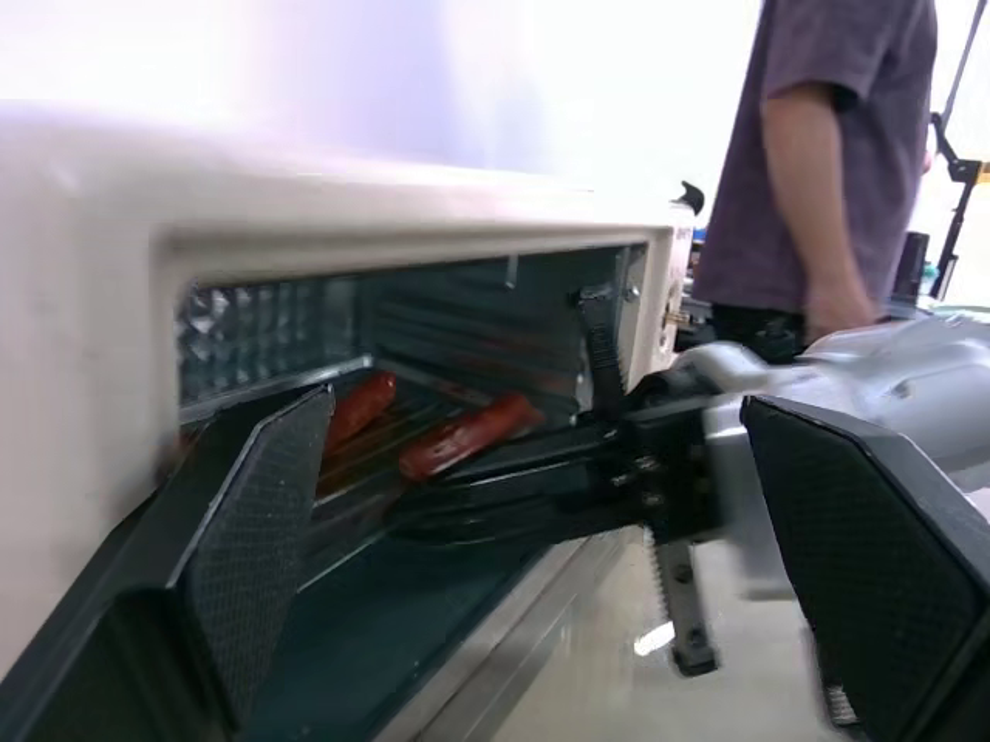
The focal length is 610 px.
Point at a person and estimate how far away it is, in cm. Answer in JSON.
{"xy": [834, 155], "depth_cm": 79.2}
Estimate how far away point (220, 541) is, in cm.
6.2
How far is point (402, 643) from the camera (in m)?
0.214
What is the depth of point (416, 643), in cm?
21.6
